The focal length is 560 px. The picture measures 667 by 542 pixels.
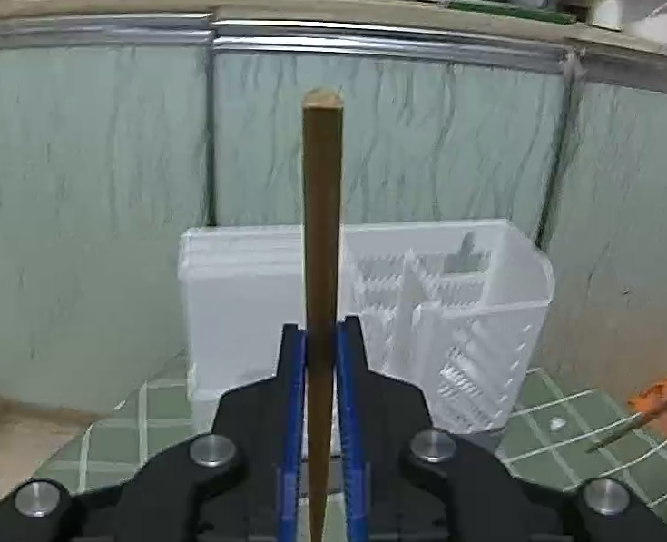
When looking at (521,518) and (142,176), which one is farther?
(142,176)

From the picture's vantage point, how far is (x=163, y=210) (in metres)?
0.712

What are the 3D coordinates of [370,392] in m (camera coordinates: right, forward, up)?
(0.007, 0.100, -0.022)

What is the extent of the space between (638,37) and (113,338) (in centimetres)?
89.3

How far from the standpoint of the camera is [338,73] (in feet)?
2.073

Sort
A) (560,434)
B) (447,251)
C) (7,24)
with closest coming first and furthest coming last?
1. (447,251)
2. (560,434)
3. (7,24)

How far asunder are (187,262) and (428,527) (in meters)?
0.279

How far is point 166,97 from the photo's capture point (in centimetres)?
63.7

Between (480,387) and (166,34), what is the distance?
51.7 cm

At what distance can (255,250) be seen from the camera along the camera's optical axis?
35.1cm

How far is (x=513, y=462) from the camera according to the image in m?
0.441

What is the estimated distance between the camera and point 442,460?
0.079m

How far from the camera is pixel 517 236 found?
39.8 centimetres

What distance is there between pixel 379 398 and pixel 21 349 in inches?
35.95

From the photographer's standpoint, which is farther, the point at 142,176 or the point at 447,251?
the point at 142,176

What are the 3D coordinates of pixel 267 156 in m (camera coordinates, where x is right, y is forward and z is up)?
(-0.082, 0.681, 0.142)

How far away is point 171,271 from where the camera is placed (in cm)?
75.8

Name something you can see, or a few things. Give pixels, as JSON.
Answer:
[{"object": "light brown chopstick", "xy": [320, 232]}]
